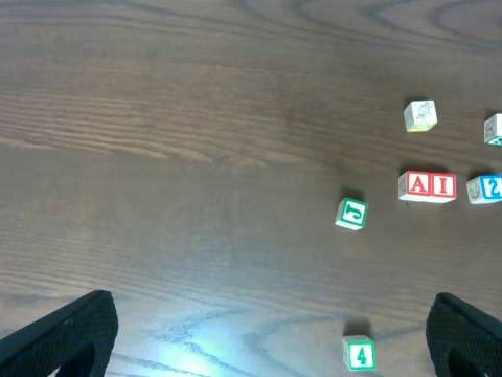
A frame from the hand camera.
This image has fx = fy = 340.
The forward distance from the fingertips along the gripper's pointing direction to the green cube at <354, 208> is 28 centimeters.
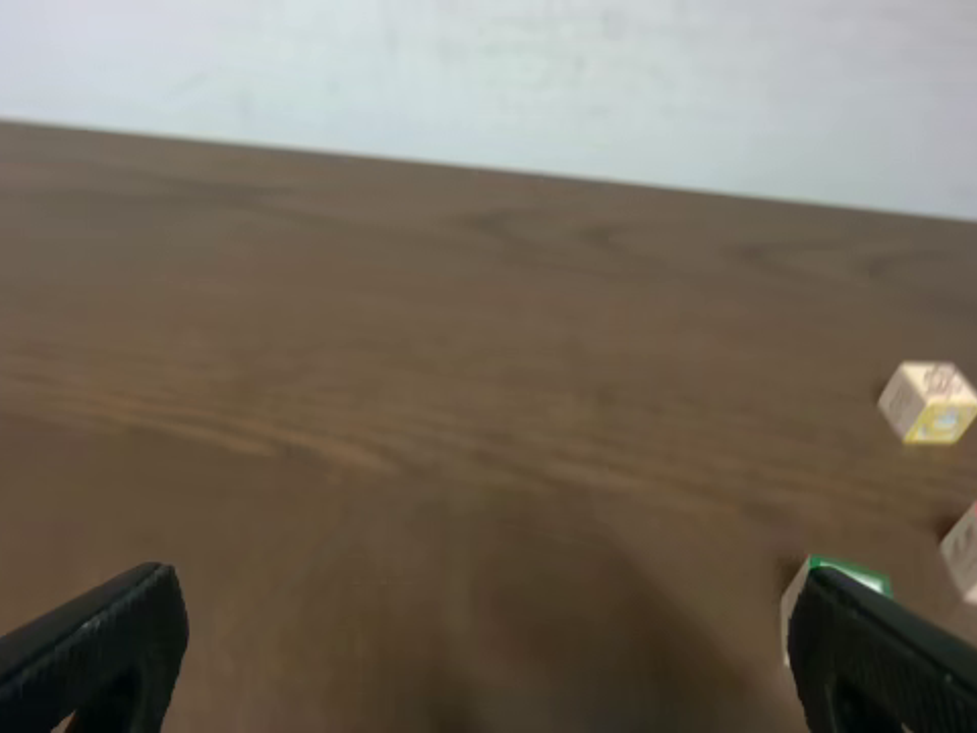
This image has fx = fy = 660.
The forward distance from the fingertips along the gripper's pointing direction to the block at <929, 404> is 22 centimeters.
